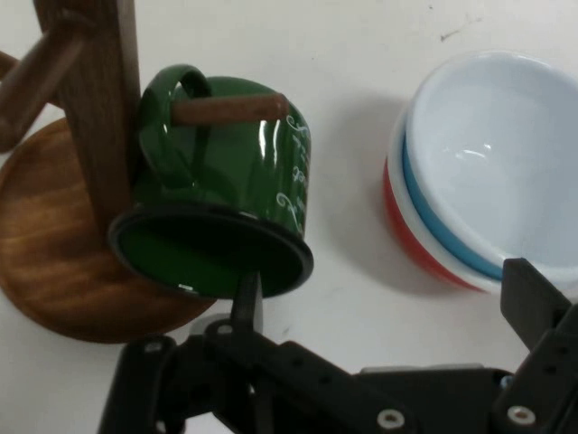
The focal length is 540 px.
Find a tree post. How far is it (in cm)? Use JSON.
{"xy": [96, 99], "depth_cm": 18.6}
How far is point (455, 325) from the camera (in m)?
0.364
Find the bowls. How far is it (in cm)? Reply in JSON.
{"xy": [452, 236], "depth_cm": 29.0}
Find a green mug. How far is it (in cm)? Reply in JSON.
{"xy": [254, 168], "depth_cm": 22.1}
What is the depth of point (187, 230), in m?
0.277
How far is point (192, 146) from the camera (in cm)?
21.6
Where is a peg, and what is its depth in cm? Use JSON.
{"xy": [229, 109], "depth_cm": 19.5}
